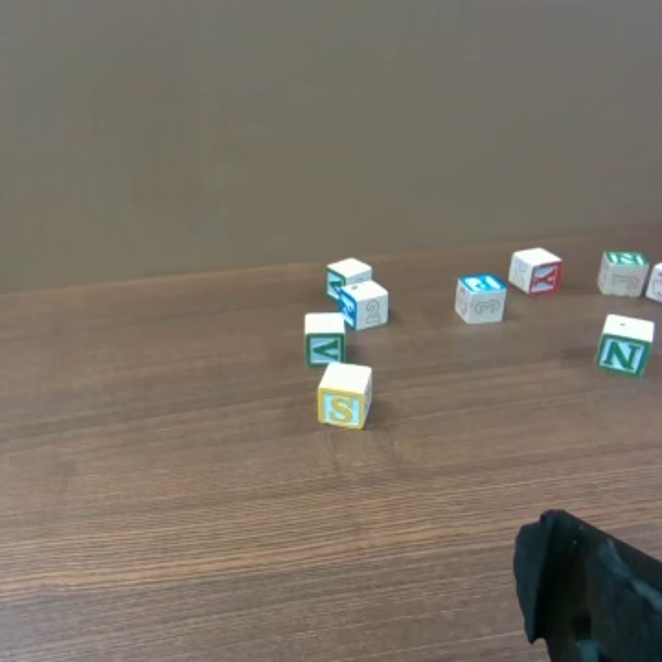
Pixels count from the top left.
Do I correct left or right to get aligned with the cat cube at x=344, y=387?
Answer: Right.
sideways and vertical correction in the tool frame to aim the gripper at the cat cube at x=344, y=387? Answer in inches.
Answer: Right by 2.5 in, down by 5.0 in.
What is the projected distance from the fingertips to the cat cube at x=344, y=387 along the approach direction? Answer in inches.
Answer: 10.1 in.
